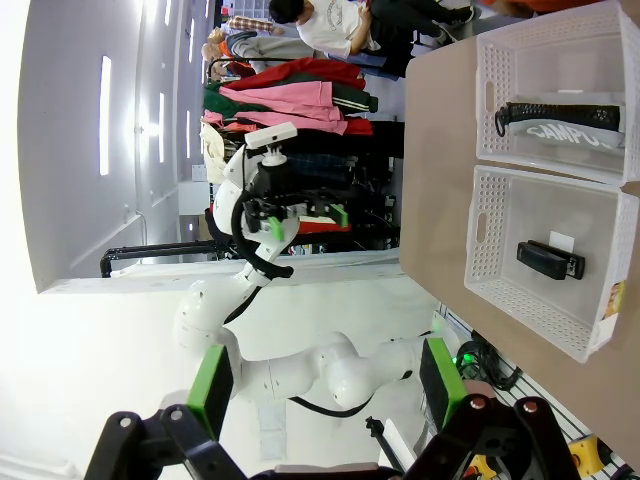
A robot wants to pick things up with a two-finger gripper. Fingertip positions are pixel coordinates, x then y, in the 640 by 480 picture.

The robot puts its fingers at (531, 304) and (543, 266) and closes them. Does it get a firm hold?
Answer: No

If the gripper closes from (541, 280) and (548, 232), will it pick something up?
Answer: Yes

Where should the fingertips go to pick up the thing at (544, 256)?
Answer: [[547, 278], [555, 240]]

